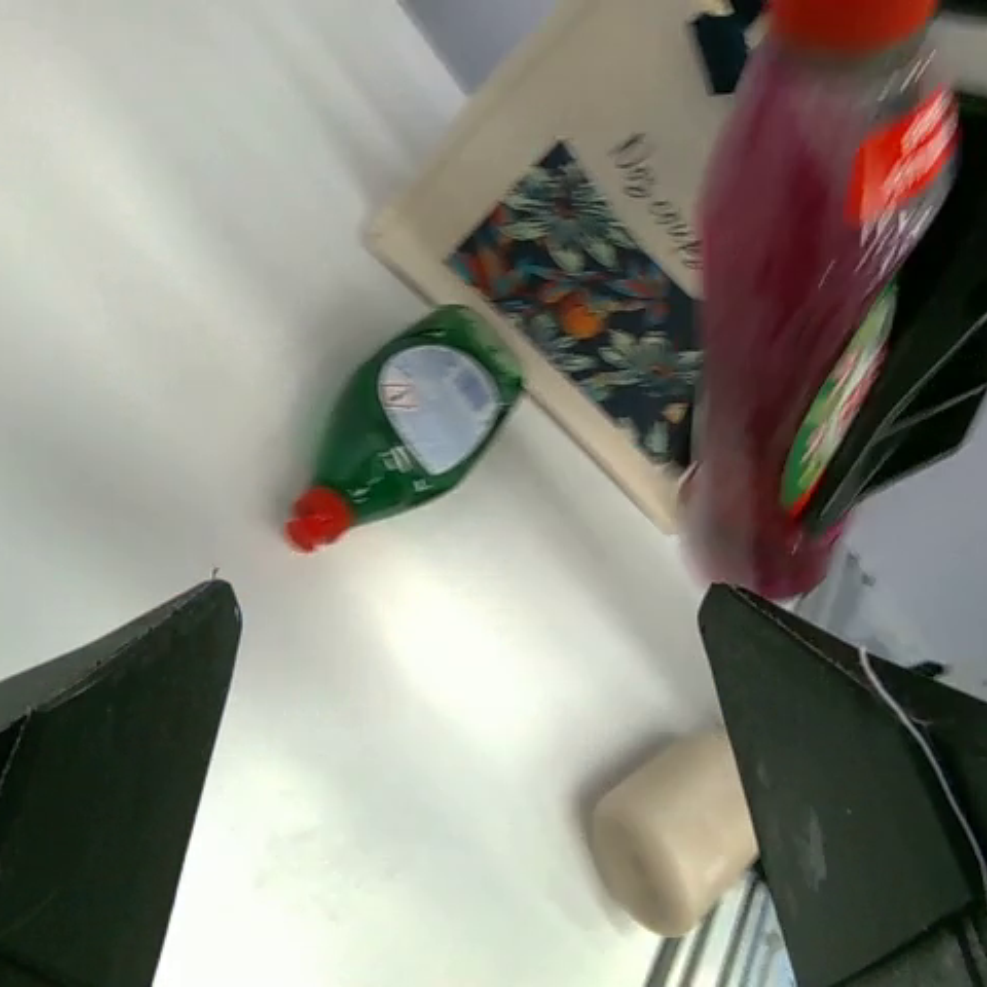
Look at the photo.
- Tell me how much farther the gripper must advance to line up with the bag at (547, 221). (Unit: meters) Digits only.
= 0.39
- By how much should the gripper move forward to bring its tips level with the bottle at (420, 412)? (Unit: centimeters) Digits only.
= 26
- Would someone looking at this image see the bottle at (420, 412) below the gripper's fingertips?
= Nope.
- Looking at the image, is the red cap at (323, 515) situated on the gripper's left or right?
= left
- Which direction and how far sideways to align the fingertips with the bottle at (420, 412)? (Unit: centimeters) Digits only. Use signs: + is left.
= +4
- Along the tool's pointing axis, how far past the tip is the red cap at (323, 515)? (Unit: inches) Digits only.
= 7
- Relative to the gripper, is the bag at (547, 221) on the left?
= Nope.
